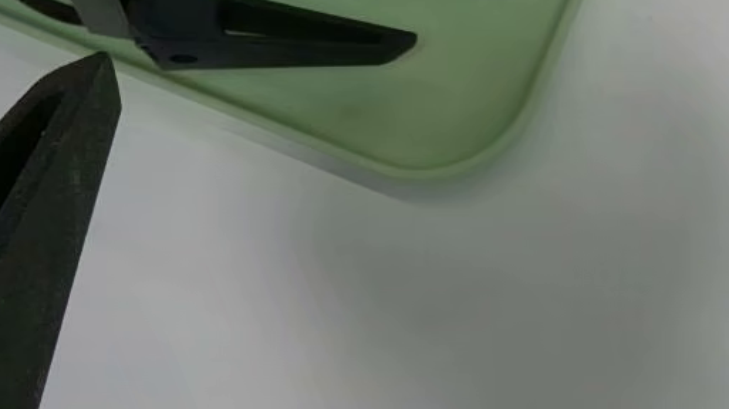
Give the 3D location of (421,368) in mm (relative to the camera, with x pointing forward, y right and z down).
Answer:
(258, 16, 45)

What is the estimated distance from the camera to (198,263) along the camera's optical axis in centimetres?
28.4

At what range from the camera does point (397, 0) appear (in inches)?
11.26

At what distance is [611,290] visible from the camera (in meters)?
0.249

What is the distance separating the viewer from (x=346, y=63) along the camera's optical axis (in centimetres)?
26.0

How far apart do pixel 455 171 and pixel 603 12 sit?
0.216 ft

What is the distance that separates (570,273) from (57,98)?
0.577 ft

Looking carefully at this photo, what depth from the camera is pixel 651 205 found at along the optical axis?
252 mm

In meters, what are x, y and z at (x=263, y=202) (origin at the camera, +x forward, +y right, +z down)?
(0.284, -0.031, -0.001)

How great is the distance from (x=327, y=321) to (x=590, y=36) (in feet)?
0.373

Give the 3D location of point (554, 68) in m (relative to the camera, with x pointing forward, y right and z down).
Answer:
(0.269, 0.056, -0.040)

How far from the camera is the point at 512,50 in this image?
10.71 inches

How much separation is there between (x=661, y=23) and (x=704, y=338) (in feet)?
0.297

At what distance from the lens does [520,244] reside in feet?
0.850

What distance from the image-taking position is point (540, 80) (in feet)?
0.867

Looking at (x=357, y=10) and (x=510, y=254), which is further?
(x=357, y=10)

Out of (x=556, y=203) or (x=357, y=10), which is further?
(x=357, y=10)

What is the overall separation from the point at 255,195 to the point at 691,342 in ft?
0.433

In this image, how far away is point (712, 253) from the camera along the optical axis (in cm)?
24.5

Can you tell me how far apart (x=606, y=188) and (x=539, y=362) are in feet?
0.169
